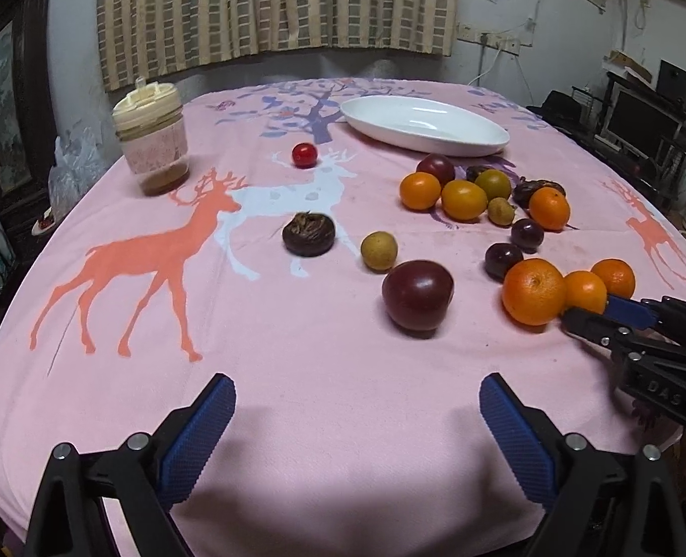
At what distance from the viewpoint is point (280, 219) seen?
10.04 inches

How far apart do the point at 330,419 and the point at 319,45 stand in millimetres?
1204

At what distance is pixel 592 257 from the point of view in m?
0.228

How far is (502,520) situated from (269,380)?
0.133 meters

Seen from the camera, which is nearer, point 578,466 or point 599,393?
point 578,466

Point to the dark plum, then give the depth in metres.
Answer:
(419,294), 0.157 metres

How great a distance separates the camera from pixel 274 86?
69.5 centimetres

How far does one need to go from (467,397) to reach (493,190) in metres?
0.210

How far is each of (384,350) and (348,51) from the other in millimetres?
1296

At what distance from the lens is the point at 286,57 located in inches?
39.61

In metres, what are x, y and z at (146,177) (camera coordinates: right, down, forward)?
(-0.223, -0.117, 0.287)

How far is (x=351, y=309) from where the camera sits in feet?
0.614

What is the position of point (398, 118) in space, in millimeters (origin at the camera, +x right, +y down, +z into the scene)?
(91, -270, 466)

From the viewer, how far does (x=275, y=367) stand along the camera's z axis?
0.514 feet

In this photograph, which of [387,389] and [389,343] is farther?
[389,343]

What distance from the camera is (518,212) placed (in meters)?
0.279

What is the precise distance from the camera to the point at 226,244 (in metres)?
0.230

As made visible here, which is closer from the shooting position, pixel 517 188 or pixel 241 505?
pixel 241 505
